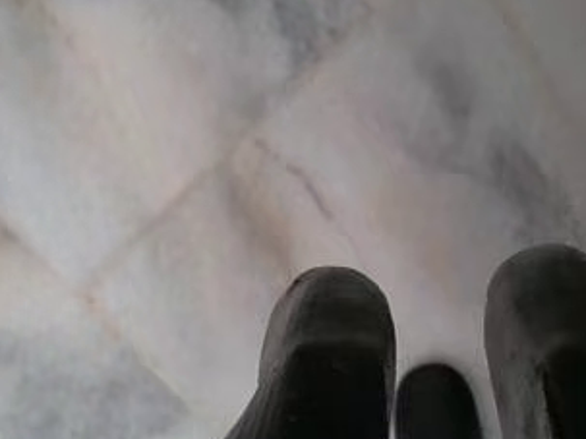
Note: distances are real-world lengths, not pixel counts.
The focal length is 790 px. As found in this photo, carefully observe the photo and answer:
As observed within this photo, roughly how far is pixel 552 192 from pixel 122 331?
38.9 centimetres

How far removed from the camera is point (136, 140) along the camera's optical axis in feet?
2.33

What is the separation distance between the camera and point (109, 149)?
714 millimetres

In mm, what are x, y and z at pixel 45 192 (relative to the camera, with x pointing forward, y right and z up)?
(717, -215, 22)

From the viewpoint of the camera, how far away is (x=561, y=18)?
675 millimetres

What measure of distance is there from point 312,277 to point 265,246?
1.863 feet

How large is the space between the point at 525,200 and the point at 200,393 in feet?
1.06

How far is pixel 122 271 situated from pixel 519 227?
34.4 centimetres

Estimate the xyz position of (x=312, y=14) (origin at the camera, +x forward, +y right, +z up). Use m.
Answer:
(0.704, 0.018, 0.180)

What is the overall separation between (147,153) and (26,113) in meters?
0.12

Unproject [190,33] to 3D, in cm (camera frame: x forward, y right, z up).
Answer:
(71.7, -8.9, 16.3)

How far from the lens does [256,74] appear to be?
2.309 ft

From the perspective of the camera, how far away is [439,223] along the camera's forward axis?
0.67 m

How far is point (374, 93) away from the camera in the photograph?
0.69 meters

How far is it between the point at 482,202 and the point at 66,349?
380 millimetres

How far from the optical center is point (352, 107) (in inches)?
27.11

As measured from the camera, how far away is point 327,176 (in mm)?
684

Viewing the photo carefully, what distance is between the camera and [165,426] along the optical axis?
0.68 meters
